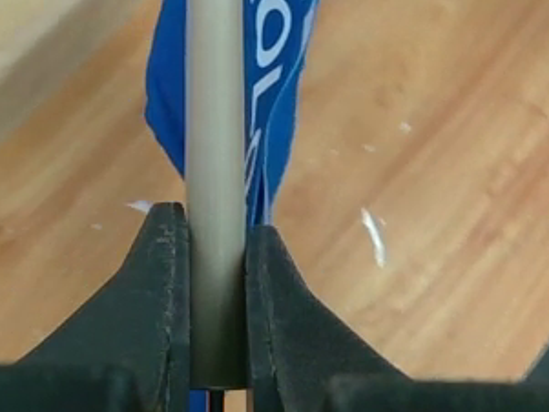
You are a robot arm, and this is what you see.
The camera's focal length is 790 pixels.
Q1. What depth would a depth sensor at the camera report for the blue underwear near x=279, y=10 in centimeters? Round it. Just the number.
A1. 16

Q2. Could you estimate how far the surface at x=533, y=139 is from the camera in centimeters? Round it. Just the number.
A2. 49

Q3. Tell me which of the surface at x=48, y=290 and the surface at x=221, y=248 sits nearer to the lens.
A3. surface at x=221, y=248

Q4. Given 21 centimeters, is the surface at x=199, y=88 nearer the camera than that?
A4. Yes.

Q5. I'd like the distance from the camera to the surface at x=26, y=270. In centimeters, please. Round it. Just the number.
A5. 45

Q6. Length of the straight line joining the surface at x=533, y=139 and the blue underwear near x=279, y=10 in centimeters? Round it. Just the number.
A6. 36

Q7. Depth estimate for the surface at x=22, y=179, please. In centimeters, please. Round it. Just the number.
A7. 46

